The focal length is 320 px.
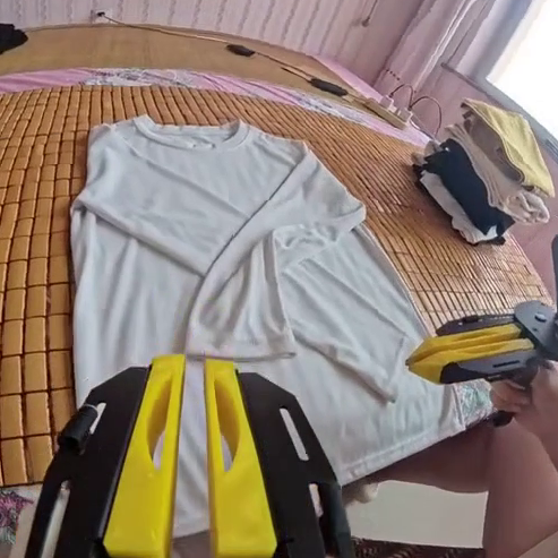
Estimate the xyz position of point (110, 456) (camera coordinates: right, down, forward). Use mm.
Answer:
(-41, 43, 62)

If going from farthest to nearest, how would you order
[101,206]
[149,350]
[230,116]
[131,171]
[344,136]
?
1. [344,136]
2. [230,116]
3. [131,171]
4. [101,206]
5. [149,350]

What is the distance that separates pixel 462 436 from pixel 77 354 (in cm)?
72.4

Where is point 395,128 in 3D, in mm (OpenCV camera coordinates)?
(524, -663, 1324)

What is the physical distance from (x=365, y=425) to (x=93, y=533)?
36.1 cm

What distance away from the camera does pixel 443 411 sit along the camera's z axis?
1.393ft

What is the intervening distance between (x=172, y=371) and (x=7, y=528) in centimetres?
27.1

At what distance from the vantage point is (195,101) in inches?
29.52

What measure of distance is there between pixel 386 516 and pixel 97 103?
141.0 cm

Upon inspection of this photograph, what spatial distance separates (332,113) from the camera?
1.075 meters

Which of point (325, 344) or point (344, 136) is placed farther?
point (344, 136)

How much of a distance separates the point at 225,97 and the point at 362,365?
2.593 ft

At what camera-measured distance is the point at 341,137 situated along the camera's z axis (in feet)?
3.039

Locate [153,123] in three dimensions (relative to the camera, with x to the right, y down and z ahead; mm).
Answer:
(-234, -329, 593)

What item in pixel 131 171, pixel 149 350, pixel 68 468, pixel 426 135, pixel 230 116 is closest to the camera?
pixel 68 468

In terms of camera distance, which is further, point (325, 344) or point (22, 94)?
point (22, 94)

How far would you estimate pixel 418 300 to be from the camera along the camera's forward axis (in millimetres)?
545

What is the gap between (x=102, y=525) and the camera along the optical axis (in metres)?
0.045

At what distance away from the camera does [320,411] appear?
0.334 metres

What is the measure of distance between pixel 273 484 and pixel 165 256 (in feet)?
1.158

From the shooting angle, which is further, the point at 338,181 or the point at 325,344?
the point at 338,181

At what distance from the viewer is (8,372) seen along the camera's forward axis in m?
0.218

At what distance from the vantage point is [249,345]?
34.5 centimetres
